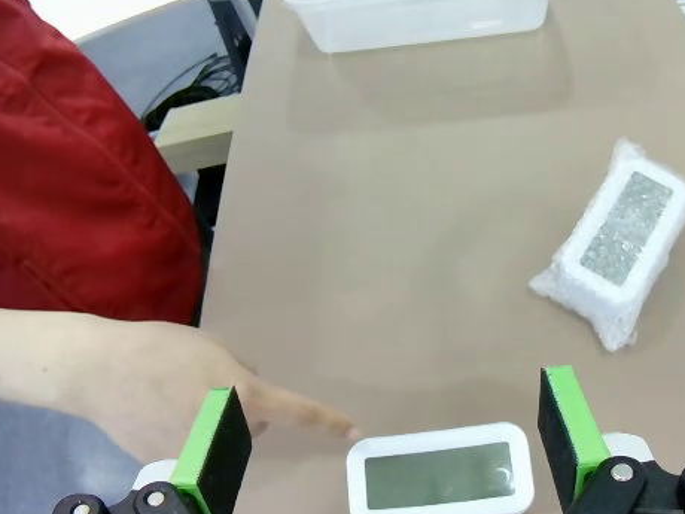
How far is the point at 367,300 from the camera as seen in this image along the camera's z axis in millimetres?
501

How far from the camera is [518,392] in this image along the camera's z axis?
42.6 centimetres

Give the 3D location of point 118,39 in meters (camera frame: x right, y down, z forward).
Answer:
(-1.191, -1.118, 2.511)

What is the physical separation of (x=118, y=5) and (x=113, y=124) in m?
0.500

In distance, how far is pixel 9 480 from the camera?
5.176ft

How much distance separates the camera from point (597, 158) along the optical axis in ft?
1.648

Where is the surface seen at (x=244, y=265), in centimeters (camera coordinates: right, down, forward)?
(-10.1, 0.9, 55.2)

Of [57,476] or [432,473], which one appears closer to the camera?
[432,473]

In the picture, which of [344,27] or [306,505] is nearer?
[306,505]

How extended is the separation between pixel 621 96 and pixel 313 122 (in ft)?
1.170

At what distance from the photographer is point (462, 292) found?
47.9cm

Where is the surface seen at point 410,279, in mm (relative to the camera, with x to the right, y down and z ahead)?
(63, 21, 499)

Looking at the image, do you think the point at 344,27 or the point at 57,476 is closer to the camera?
the point at 344,27

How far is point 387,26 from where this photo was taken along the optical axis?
1.977ft

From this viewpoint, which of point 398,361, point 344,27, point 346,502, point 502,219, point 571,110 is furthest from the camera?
point 344,27

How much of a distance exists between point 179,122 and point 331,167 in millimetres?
1294

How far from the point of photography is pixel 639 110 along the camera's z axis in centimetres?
51.6

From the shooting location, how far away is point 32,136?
481 millimetres

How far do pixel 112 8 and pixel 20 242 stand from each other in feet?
2.134

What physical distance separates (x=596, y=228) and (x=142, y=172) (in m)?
0.523

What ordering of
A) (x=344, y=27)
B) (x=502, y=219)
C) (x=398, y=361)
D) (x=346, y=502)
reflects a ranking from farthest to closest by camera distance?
1. (x=344, y=27)
2. (x=502, y=219)
3. (x=398, y=361)
4. (x=346, y=502)

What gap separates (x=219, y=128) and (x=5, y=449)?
1.400m

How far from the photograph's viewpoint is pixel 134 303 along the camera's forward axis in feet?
2.121
